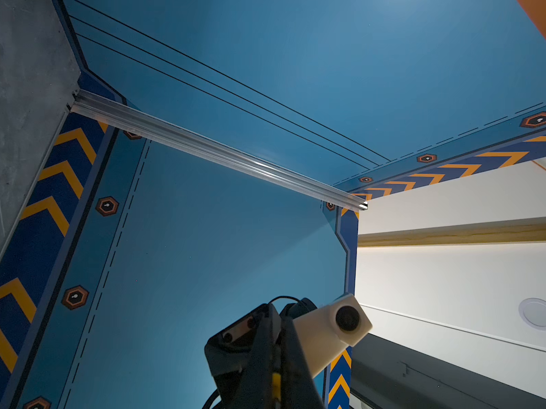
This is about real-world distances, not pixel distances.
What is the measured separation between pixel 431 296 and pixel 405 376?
0.749 meters

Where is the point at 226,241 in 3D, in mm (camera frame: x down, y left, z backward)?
(102, 138, -679)

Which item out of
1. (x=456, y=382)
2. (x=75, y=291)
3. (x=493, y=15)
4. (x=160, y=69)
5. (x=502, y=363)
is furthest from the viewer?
(x=456, y=382)

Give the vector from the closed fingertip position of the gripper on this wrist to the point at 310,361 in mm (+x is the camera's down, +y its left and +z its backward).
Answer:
(80, -32, -109)

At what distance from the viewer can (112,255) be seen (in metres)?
0.557

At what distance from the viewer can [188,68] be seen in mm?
437

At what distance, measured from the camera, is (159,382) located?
55.7 cm

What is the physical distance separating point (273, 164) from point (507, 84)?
1.783 feet

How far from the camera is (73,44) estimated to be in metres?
0.426

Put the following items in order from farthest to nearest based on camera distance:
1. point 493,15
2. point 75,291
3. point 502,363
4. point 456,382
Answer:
point 456,382, point 502,363, point 75,291, point 493,15

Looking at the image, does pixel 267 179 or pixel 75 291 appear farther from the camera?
pixel 267 179

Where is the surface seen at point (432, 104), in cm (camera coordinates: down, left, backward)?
(-17.3, -29.5, -41.6)

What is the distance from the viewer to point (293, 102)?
0.471m

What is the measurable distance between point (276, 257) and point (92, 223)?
0.492 meters

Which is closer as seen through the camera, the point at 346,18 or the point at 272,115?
the point at 346,18

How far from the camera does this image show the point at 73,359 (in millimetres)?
499

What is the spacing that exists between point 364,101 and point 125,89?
20.54 inches

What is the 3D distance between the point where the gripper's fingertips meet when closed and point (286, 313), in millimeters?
227

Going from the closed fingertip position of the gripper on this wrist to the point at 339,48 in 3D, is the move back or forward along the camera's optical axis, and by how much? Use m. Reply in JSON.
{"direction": "forward", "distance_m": 0.253}

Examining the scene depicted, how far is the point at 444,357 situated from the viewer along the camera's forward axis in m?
1.658

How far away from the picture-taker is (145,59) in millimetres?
433

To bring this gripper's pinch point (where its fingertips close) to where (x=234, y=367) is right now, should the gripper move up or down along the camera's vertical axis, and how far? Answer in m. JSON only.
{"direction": "down", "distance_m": 0.071}

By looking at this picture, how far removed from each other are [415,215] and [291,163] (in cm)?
158.0

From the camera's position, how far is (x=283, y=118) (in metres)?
0.526

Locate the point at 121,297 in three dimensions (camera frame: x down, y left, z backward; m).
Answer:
(0.204, 0.356, -0.551)

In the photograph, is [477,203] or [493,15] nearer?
[493,15]

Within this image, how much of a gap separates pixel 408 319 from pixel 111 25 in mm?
2394
